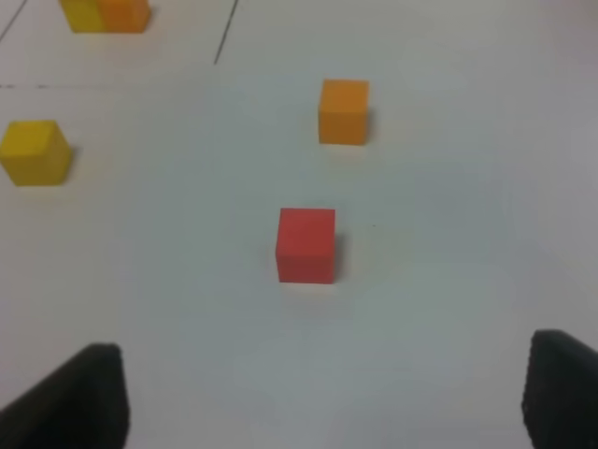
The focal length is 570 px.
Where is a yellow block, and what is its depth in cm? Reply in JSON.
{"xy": [88, 19], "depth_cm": 60.8}
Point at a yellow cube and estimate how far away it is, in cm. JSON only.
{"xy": [35, 154], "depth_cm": 45.8}
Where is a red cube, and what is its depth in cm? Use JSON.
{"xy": [306, 229], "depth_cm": 40.1}
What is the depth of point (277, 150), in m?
0.505
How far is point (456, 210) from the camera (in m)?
0.459
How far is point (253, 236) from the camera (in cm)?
44.6
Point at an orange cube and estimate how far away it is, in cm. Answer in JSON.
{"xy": [343, 102], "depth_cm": 48.0}
